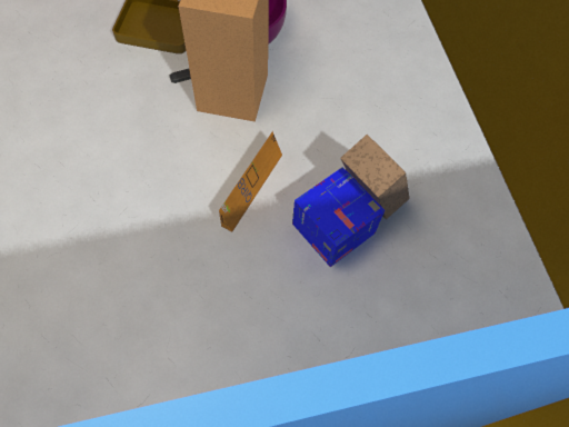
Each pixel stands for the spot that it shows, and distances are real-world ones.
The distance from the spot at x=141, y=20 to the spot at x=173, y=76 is 0.14 m.
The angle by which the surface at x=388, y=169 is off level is 20°.
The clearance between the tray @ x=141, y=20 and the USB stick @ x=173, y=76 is 0.04 m.
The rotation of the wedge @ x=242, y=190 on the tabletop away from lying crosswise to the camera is 61°.
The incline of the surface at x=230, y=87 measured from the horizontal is 90°.
